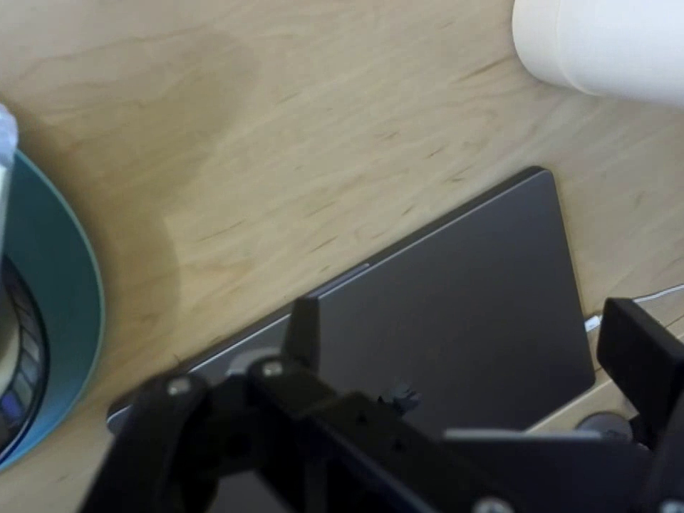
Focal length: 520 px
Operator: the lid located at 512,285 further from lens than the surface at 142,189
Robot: Yes.
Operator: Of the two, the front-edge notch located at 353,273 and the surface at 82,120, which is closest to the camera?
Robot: surface at 82,120
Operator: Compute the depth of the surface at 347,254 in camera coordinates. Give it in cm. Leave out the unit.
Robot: 38.2
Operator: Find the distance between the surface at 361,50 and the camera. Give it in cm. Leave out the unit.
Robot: 32.3
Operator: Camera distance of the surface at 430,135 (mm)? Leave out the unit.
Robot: 363
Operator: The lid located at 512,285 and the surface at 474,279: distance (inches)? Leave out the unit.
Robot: 1.6
